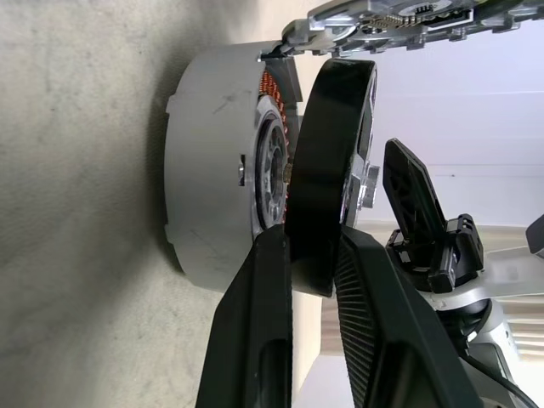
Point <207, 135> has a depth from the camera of 9.3 cm.
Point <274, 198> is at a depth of 12.1 cm.
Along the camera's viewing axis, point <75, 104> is 6.8 cm out.
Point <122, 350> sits 8.4 cm from the camera.
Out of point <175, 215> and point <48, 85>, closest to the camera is point <48, 85>.
